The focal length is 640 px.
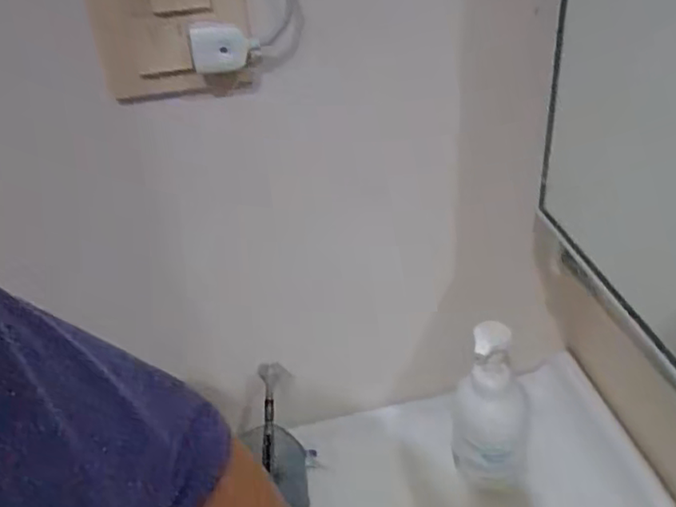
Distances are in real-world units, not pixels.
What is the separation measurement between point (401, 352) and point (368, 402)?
0.279ft

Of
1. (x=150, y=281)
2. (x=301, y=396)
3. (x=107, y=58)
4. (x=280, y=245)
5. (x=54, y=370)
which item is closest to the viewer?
(x=54, y=370)

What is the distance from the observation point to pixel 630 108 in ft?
2.78

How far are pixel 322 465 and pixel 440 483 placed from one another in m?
0.13

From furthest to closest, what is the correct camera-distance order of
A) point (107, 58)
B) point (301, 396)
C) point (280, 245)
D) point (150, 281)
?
1. point (301, 396)
2. point (280, 245)
3. point (150, 281)
4. point (107, 58)

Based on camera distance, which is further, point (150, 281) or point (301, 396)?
point (301, 396)

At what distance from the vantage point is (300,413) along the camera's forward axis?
740mm

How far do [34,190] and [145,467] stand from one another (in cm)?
27.8

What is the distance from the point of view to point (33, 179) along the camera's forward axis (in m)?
0.52

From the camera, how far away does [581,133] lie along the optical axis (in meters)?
0.90

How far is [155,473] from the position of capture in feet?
1.21

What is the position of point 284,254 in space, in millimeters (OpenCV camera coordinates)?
(-56, 1, 661)

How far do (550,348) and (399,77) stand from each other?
0.38 meters

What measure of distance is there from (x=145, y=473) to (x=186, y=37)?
0.31 m

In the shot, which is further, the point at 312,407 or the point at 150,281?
the point at 312,407

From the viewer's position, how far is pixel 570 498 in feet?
2.22

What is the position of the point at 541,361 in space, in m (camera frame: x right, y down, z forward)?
(0.253, 0.134, 0.797)

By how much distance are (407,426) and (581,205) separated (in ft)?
1.70

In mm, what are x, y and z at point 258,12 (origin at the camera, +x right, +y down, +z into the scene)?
(-66, -198, 528)

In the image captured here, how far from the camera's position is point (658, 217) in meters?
1.03

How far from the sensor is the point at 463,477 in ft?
2.27

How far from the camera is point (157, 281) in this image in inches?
23.24
